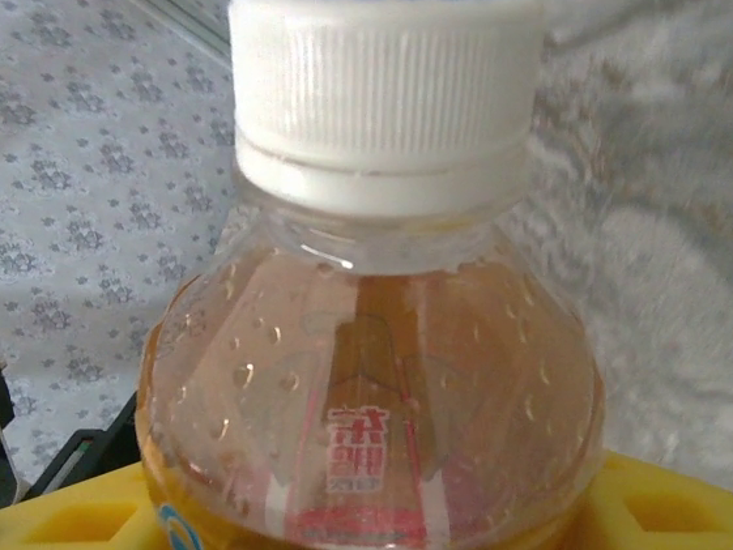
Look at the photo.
Prompt: Say whether the spot at x=96, y=132 sits closer to the lens than the spot at x=616, y=251 does. (Y/N)
Response: N

Prompt: Let me check the distance from the spot at x=96, y=132 to the spot at x=515, y=465. I need it in meters.
Response: 0.770 m

Prompt: What depth does the camera see the spot at x=16, y=268 at in meters?
Response: 0.637 m

Prompt: Give the depth of the spot at x=135, y=284 relative to the camera. I need it in meters.
Response: 0.738 m

Prompt: Range to the spot at x=105, y=139 in meters?
Response: 0.701 m

